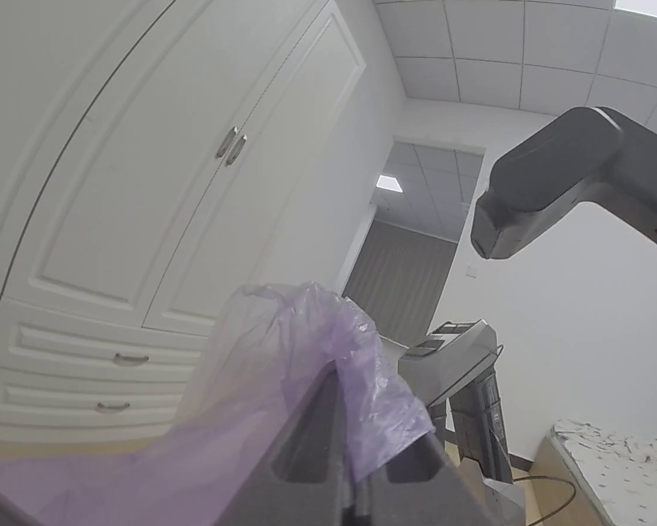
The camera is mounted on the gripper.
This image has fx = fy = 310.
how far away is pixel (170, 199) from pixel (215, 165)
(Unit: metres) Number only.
0.17
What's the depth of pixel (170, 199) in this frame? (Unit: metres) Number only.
0.78
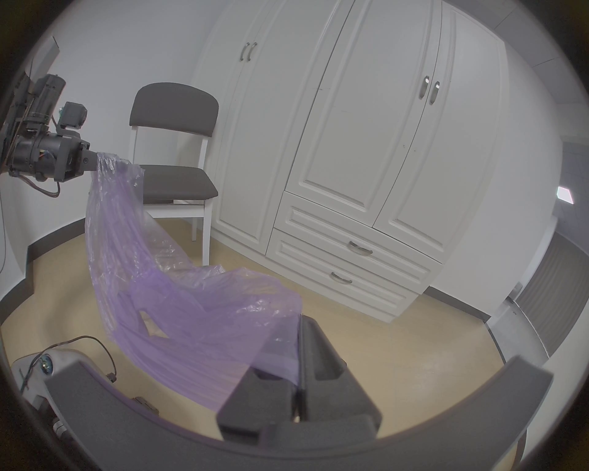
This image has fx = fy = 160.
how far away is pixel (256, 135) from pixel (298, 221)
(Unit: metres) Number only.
0.43
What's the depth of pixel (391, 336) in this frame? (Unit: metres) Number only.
0.68
